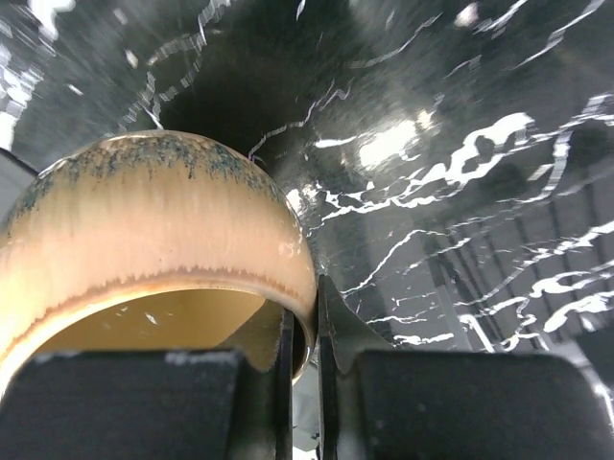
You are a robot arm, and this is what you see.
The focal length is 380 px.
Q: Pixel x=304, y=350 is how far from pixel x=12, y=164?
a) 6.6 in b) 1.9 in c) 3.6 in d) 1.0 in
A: a
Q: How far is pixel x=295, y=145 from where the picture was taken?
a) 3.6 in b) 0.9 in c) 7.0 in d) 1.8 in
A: c
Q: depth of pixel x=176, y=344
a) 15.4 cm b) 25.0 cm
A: a
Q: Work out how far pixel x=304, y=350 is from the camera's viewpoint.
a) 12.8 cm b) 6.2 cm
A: a
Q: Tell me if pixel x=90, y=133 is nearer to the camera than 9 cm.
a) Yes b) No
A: b
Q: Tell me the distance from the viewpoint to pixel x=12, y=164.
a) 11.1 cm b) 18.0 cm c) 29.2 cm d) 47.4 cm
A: b
